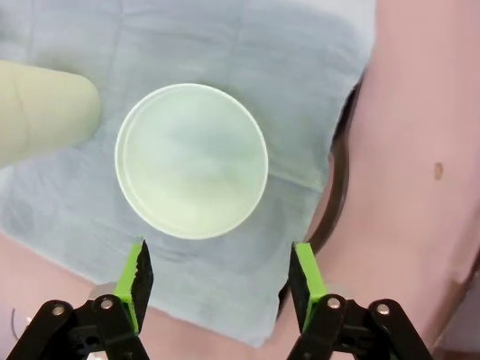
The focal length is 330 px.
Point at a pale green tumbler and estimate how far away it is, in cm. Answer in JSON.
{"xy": [4, 118], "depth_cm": 16.5}
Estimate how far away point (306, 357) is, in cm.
7.6
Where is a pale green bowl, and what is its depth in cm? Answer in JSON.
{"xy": [192, 161], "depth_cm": 27.0}
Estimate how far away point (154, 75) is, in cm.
27.8
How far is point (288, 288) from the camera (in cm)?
26.9
